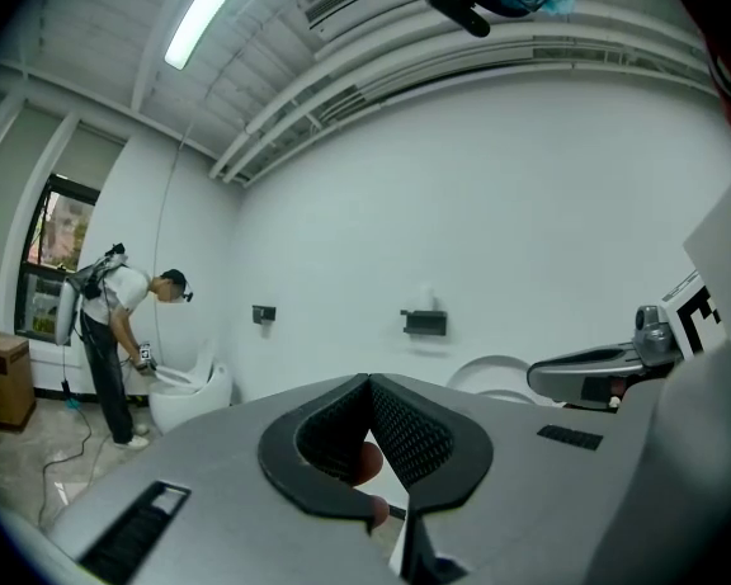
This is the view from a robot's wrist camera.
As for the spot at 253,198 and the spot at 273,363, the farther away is the spot at 253,198.
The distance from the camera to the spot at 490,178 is 0.7 m.
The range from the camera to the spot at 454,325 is 0.7 m.
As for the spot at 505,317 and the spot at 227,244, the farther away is the spot at 227,244.
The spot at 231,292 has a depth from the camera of 1.7 m.
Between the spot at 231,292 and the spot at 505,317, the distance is 2.1 m.
